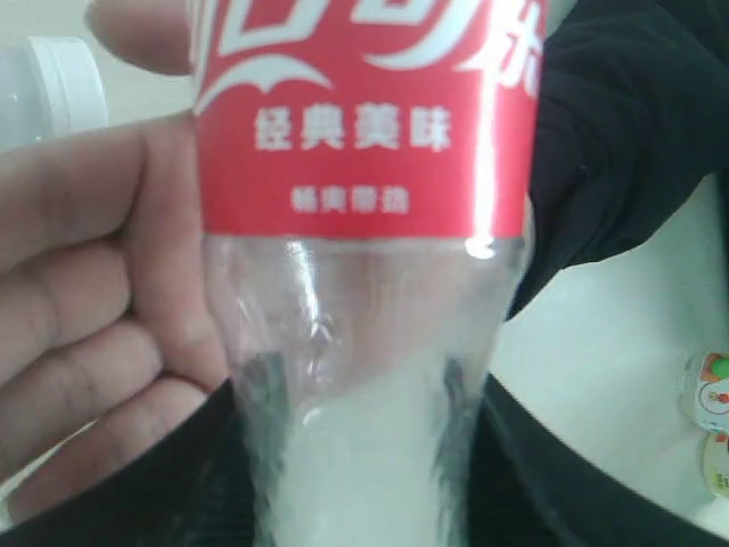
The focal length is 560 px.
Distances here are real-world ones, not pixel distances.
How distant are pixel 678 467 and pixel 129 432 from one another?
48.7cm

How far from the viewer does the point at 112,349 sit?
120 millimetres

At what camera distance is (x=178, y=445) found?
0.265 feet

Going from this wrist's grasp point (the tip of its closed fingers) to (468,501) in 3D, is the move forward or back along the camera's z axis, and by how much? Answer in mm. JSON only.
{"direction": "back", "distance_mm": 26}

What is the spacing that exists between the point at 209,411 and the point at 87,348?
0.043 metres

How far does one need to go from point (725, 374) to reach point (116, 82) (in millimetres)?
488

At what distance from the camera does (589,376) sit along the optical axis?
40.5 cm

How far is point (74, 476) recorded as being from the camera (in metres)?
0.115

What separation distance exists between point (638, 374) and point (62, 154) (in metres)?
0.444

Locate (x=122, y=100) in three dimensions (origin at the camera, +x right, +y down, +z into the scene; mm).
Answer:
(-98, -60, 230)

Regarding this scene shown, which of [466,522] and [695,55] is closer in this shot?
[466,522]

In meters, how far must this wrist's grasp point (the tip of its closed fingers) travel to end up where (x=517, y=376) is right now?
0.267

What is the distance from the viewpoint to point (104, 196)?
111 millimetres

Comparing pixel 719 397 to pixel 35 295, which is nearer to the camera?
pixel 35 295

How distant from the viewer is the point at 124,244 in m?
0.120

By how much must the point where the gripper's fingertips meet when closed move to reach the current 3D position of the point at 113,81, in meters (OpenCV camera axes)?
(-0.103, -0.099, 0.110)

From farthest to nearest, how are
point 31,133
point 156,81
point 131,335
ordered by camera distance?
point 156,81 > point 31,133 > point 131,335

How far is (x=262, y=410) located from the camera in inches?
3.40

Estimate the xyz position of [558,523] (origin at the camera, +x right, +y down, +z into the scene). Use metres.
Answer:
(0.022, 0.031, 0.063)

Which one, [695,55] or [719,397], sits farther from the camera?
[719,397]

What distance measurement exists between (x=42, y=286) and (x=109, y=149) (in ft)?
0.096

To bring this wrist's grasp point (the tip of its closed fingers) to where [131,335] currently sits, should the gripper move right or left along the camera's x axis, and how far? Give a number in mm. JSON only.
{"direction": "left", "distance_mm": 52}

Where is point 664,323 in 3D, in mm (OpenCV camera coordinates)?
(247, 61, 462)

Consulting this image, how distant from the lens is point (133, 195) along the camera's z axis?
11.7cm

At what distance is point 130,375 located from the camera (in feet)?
0.399

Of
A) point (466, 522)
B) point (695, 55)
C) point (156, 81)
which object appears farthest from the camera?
point (695, 55)
